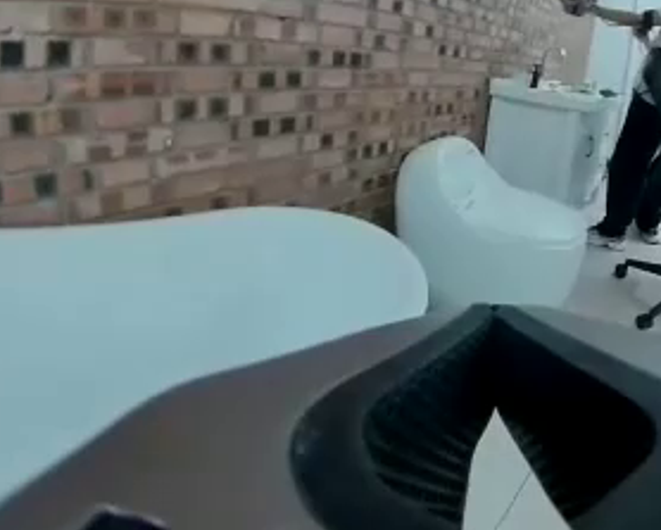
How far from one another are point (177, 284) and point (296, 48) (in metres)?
0.62

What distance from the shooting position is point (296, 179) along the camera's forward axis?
1.07 meters

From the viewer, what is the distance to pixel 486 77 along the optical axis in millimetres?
1398

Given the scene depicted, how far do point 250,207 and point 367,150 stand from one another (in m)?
0.42

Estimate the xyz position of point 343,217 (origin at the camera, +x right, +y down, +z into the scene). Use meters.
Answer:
(0.030, -0.115, 0.922)

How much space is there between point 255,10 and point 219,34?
0.341ft

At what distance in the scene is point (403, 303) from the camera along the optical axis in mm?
675

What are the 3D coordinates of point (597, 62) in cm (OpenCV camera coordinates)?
(215.8, -157.7, 206.3)

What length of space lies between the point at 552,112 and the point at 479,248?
0.82 metres

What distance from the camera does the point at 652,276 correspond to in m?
1.32

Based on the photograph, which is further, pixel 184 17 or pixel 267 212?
pixel 267 212

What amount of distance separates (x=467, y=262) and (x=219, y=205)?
2.345 ft

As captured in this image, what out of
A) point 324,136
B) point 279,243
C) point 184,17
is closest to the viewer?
point 184,17

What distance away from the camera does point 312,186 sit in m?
1.12

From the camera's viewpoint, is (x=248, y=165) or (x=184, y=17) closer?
(x=184, y=17)

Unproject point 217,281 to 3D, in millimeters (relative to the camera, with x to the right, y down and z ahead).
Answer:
(-246, 42, 870)

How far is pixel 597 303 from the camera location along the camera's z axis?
1.27m

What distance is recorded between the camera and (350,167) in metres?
1.17

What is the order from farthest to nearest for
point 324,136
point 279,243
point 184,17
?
point 324,136, point 279,243, point 184,17

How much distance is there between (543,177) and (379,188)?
81.3cm

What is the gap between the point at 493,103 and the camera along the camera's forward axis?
1480mm

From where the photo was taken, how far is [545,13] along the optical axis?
1.46 m
